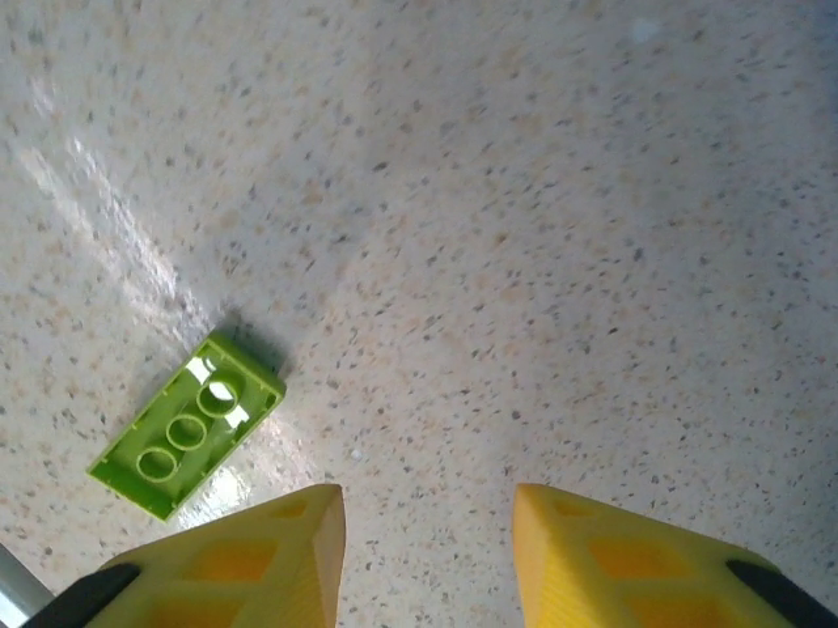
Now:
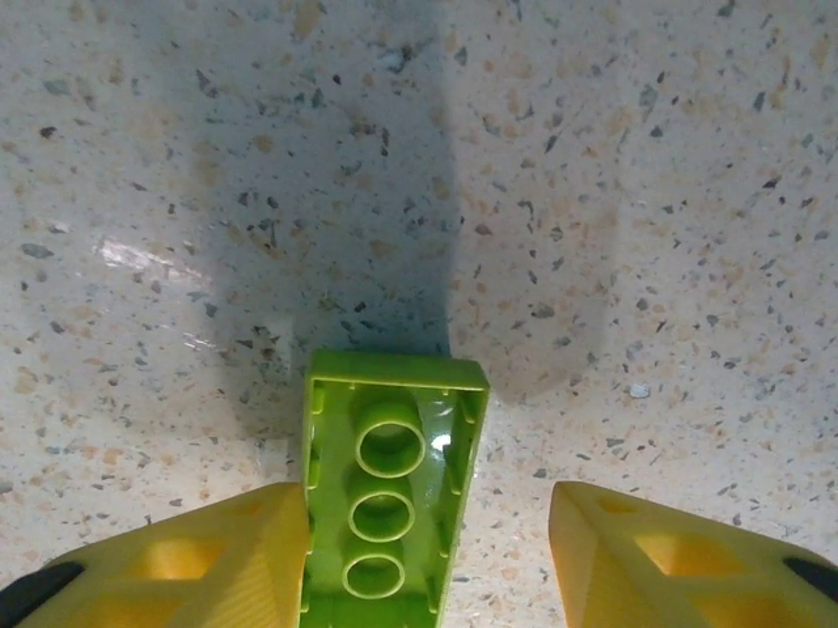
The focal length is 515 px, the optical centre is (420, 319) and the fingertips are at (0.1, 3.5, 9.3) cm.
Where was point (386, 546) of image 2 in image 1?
[177, 451]
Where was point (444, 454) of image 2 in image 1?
[239, 421]
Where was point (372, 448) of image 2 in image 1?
[208, 394]
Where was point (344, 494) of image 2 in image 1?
[173, 411]
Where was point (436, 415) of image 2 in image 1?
[250, 397]
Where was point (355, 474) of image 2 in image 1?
[189, 403]
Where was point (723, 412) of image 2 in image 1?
[391, 494]
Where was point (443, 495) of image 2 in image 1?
[224, 442]
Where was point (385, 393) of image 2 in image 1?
[233, 370]
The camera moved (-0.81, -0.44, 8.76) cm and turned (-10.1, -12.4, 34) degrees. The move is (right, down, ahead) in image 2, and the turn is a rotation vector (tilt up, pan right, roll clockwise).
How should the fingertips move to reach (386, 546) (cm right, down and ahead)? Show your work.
In image 1: (177, 451)
Lens distortion: small
Without the rotation = (177, 451) rotated by (10.1, 12.4, -34) degrees = (381, 428)
Parallax in y = 428 - 546 = -118 px
Pixels from centre = 428 - 319 = 109 px
Depth = (focal length * move down - pixels from centre * move ahead) / parallax = (515 * (-0.44) - 109 * 8.76) / (-118) = (-226.6 - 954.84) / (-118) = -1181.44 / (-118) = 10.0 cm
Right of the camera = (x - centre x) * depth / focal length = (386 - 420) * 10.0 / 515 = -0.7 cm
Down from the camera = (y - centre y) * depth / focal length = (546 - 319) * 10.0 / 515 = 4.4 cm
Offset = (right, down, depth) - fingertips = (-0.7, 4.4, 10.0) - (0.1, 3.5, 9.3) = (-0.8, 0.9, 0.7) cm
Between the fingers? maybe
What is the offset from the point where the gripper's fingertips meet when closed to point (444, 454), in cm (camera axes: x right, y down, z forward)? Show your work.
In image 1: (239, 421)
Lens distortion: small
Without the rotation = (239, 421) rotated by (10.1, 12.4, -34) degrees = (410, 378)
Parallax in y = 378 - 454 = -76 px
Pixels from centre = 378 - 319 = 59 px
Depth = (focal length * move down - pixels from centre * move ahead) / parallax = (515 * (-0.44) - 59 * 8.76) / (-76) = (-226.6 - 516.84) / (-76) = -743.44 / (-76) = 9.8 cm
Right of the camera = (x - centre x) * depth / focal length = (444 - 420) * 9.8 / 515 = 0.5 cm
Down from the camera = (y - centre y) * depth / focal length = (454 - 319) * 9.8 / 515 = 2.6 cm
Offset = (right, down, depth) - fingertips = (0.5, 2.6, 9.8) - (0.1, 3.5, 9.3) = (0.4, -0.9, 0.5) cm
Between the fingers? maybe
